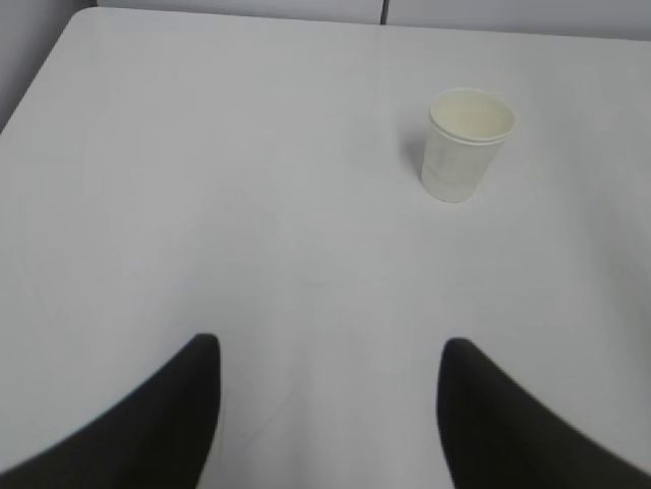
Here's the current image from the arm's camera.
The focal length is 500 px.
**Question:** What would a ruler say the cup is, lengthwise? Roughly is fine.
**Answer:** Approximately 98 mm.

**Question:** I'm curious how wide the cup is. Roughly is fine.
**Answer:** Approximately 60 mm.

